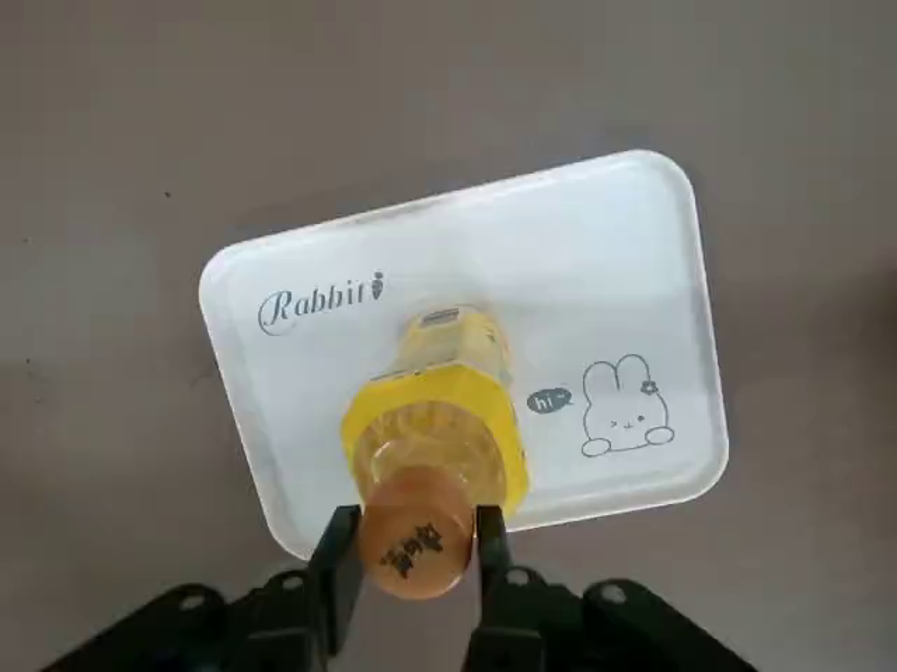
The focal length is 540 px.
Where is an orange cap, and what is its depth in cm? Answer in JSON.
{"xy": [415, 535], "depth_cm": 13.2}
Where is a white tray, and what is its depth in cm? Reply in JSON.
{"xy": [580, 252], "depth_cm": 32.9}
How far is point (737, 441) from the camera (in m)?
0.347
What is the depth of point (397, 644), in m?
0.392
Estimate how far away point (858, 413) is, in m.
0.339
